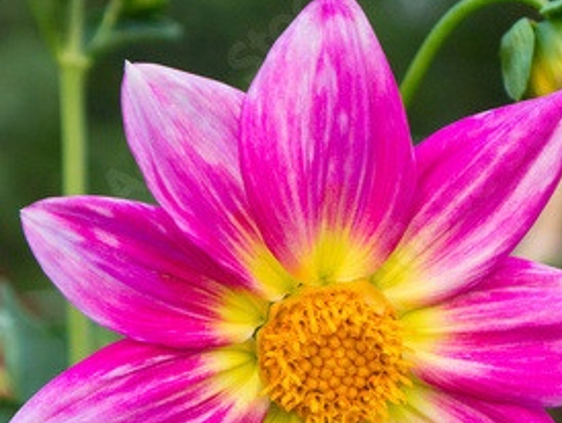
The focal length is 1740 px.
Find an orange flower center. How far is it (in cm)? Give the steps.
Location: (333, 356)
Opposite edges: (290, 298), (382, 421)
Apparent span = sqrt((382 - 290)^2 + (421 - 298)^2) = 154 px
Actual span: about 2.4 cm
Distance from the camera = focal length * actual span / apparent span = 1740 * 2.4 / 154 = 27.1 cm
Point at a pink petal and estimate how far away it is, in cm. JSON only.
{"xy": [327, 146], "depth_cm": 24.9}
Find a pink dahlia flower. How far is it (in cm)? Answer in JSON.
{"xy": [323, 333], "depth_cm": 27.2}
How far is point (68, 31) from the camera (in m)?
0.329
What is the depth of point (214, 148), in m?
0.247
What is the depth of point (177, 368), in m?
0.257
